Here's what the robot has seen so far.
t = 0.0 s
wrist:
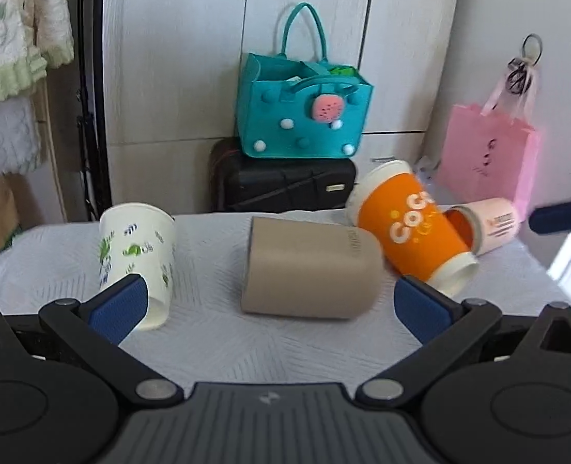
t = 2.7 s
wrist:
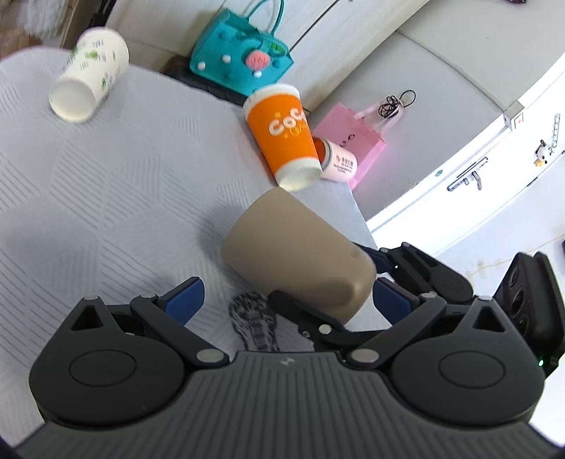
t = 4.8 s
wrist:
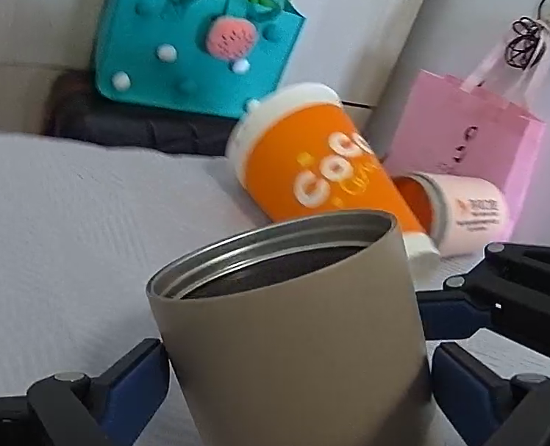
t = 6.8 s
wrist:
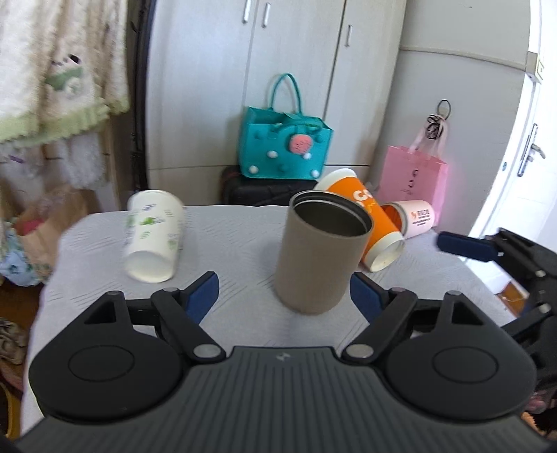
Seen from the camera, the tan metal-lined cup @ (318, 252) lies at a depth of 8.0 inches.
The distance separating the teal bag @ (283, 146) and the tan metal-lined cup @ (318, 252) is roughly 26.3 inches.
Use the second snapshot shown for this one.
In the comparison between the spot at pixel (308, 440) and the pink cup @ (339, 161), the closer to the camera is the spot at pixel (308, 440).
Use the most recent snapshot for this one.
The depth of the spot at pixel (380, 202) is 44.5 inches.
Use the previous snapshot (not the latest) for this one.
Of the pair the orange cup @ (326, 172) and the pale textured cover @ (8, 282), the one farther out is the orange cup.
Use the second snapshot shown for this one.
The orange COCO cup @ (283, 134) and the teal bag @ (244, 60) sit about 22.0 inches from each other.
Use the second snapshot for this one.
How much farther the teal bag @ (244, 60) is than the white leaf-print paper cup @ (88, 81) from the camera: 21.8 inches.
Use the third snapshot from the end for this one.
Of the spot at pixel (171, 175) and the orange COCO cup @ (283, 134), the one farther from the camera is the orange COCO cup @ (283, 134).
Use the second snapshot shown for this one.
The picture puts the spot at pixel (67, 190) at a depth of 5.8 inches.
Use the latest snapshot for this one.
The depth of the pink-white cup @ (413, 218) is 14.3 inches.
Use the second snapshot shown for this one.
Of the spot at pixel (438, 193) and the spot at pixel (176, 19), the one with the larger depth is the spot at pixel (438, 193).
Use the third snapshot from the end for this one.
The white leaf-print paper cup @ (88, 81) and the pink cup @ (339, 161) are 14.2 inches apart.
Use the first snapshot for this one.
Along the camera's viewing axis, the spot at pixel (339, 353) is 11.7 inches out.
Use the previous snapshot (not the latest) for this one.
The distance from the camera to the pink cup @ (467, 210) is 14.7 inches.
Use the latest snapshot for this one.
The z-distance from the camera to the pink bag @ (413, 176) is 37.6 inches.
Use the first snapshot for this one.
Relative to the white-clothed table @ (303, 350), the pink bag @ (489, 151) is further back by 25.6 inches.
